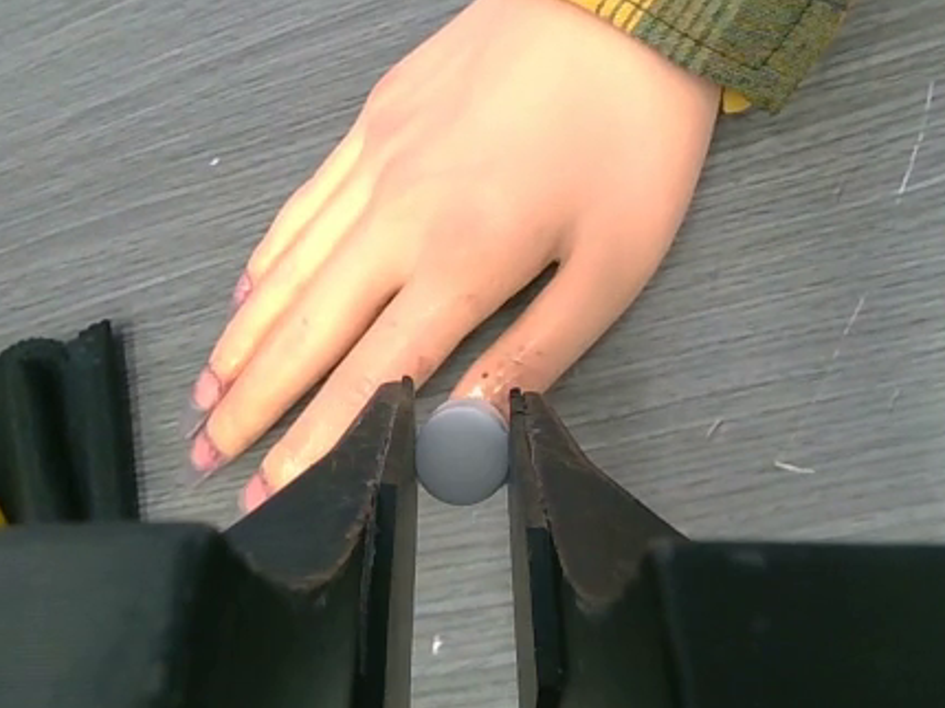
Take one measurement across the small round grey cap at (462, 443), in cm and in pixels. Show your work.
Physical size ≈ 1.6 cm
Edge pixels: (462, 401), (462, 504)
Size in pixels = 504 − 401 = 103 px
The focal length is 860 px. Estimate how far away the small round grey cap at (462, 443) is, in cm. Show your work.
Distance from the camera = focal length × physical size ÷ size in pixels = 860 × 1.6 ÷ 103 = 13.4 cm
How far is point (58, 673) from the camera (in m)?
0.03
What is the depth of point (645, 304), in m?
0.21
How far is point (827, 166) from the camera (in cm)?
20.2
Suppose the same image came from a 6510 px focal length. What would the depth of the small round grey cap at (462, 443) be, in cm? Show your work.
Distance from the camera = focal length × physical size ÷ size in pixels = 6510 × 1.6 ÷ 103 = 101.1 cm
